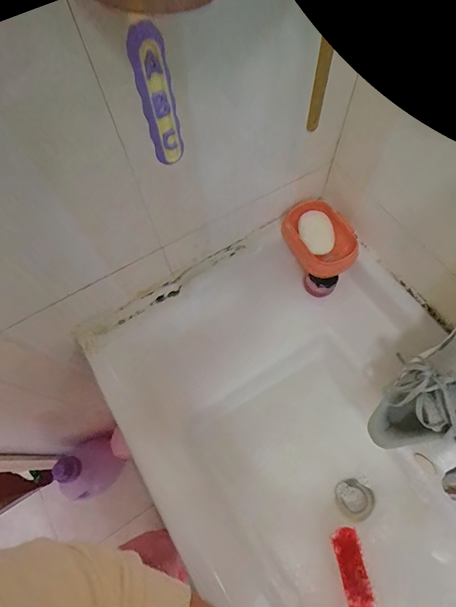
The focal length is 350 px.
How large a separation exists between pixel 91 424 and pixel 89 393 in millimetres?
202

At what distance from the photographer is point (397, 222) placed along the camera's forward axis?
48.2 cm

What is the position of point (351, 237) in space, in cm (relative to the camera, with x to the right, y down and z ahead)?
(18.7, -10.1, 52.6)

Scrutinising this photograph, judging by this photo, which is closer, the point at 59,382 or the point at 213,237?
the point at 213,237

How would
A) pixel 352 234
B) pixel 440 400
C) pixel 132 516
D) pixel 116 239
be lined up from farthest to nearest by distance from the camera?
1. pixel 132 516
2. pixel 352 234
3. pixel 116 239
4. pixel 440 400

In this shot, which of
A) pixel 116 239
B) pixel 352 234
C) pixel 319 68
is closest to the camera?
pixel 319 68

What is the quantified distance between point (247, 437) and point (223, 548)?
6.11 inches

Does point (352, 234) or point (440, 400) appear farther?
point (352, 234)

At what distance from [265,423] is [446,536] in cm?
29.5

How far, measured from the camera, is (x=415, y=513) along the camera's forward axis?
510 millimetres

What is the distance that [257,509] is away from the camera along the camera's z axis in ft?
1.74

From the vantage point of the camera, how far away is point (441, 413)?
368mm

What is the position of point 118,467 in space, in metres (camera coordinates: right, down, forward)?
(-0.333, 0.499, 1.051)

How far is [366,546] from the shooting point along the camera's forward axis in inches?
20.38

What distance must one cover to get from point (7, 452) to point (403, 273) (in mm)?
862

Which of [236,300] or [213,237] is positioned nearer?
[213,237]

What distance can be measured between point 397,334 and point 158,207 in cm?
40.6

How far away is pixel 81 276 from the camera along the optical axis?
0.44m

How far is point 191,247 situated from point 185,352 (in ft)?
0.54

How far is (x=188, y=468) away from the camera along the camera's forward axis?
0.52m

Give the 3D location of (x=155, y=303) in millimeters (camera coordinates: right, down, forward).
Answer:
(-117, 0, 562)

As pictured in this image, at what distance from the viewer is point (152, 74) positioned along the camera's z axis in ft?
0.61

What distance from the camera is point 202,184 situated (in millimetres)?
431
